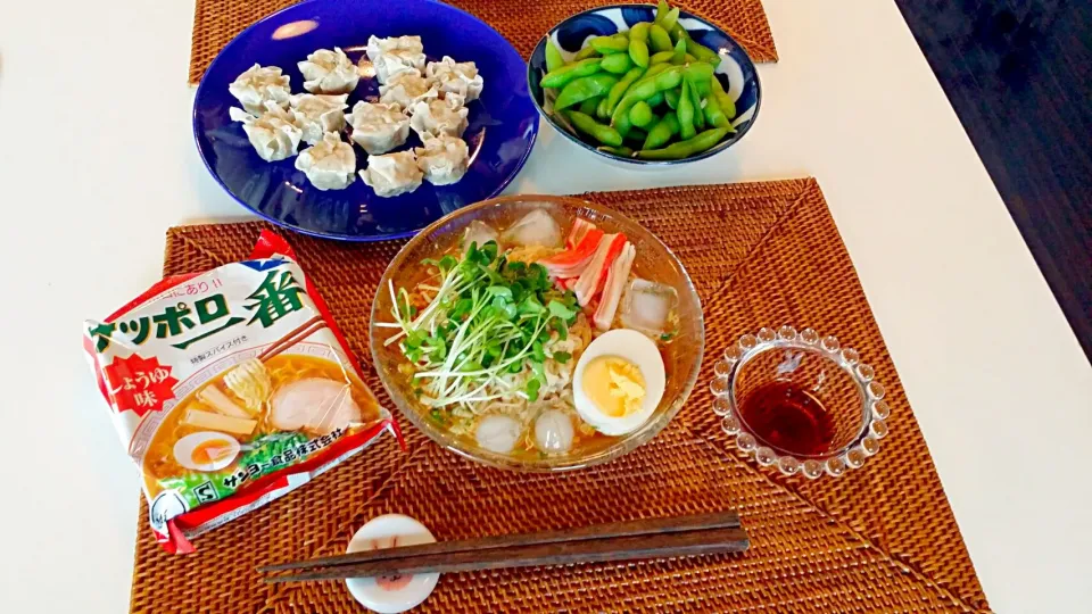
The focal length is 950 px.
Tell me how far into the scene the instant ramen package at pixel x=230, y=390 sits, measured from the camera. The camera is 0.457 meters from the instant ramen package at pixel x=230, y=390.
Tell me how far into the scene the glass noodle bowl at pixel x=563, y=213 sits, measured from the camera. The camera is 0.531 meters from the glass noodle bowl at pixel x=563, y=213.
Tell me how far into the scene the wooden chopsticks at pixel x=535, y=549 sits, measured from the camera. The camera is 0.438 meters from the wooden chopsticks at pixel x=535, y=549.
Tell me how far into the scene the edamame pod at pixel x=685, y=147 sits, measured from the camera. The camera is 0.548 meters from the edamame pod at pixel x=685, y=147.
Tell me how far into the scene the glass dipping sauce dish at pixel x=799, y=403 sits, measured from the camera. The camera is 0.494 meters from the glass dipping sauce dish at pixel x=799, y=403.
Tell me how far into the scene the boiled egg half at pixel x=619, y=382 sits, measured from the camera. The camera is 0.471 meters from the boiled egg half at pixel x=619, y=382.
